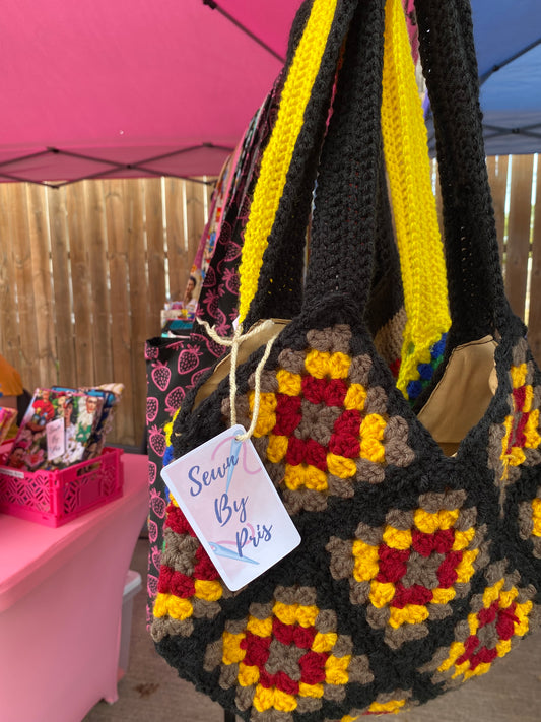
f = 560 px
Query: The surface at 326,352 is how far from the camera?
Result: 0.33 m
Query: Give me the range from the camera to the white twine tie.
Result: 0.32 m
Query: closer to camera: the surface at 515,513 or the hang tag at 232,508?
Result: the hang tag at 232,508
Query: How far does the camera sit from the surface at 438,0?
Result: 0.36 m
Query: Report the point-to-point distance between the white twine tie at 232,371 and the hang tag at 232,508.
Result: 0.08 m
Query: Find the distance between the surface at 318,556 and the camera.
Result: 0.34 m
